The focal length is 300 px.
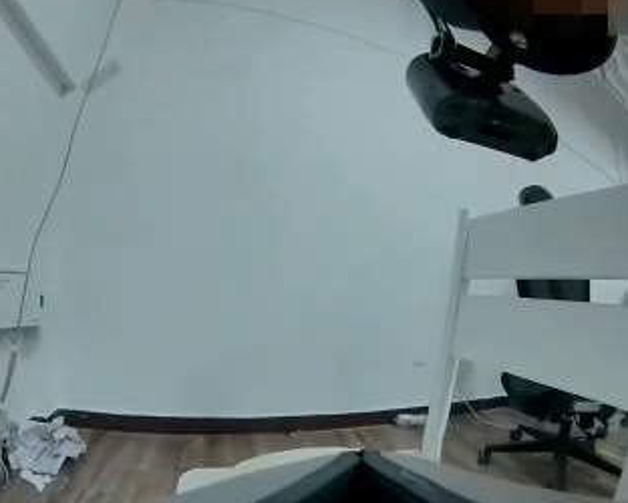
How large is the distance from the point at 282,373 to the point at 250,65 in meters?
1.383

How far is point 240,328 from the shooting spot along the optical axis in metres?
1.222

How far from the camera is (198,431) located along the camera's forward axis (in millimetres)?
1126

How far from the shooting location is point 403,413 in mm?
1345

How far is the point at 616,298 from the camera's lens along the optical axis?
2.009 m

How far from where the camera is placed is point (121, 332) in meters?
1.103

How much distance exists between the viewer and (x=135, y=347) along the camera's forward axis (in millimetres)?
1113

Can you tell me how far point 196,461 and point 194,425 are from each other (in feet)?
0.714

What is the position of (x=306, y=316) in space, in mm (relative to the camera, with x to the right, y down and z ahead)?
(-33, 280, 1292)

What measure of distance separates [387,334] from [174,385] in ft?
3.218

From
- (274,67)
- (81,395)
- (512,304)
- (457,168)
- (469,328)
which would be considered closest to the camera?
(512,304)

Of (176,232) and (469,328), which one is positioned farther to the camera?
(176,232)

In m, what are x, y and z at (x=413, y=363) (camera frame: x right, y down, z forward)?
(0.500, 0.557, 1.404)

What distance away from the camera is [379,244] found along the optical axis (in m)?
1.406

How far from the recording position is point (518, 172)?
171.7cm

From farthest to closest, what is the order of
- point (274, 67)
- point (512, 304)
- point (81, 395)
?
point (274, 67) → point (81, 395) → point (512, 304)

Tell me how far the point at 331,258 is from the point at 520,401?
0.945 m

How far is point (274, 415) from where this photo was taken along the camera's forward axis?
4.008 feet

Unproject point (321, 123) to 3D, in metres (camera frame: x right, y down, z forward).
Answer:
(0.025, -0.588, 1.390)

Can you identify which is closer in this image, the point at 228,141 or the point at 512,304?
the point at 512,304

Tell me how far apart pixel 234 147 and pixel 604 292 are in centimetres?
299.0

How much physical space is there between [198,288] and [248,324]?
250 millimetres
